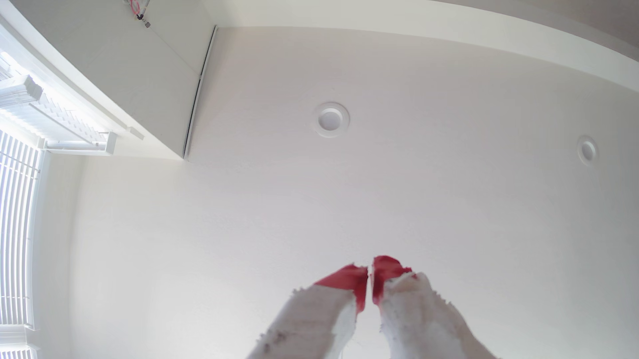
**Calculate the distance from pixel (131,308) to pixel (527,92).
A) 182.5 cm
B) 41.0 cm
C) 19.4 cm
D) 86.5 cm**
A) 182.5 cm

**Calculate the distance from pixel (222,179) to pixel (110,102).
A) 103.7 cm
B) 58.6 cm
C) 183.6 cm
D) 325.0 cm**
B) 58.6 cm

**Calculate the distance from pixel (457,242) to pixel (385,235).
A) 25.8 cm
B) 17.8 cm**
A) 25.8 cm

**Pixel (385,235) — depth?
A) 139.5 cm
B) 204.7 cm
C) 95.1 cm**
A) 139.5 cm

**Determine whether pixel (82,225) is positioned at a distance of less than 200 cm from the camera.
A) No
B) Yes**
B) Yes

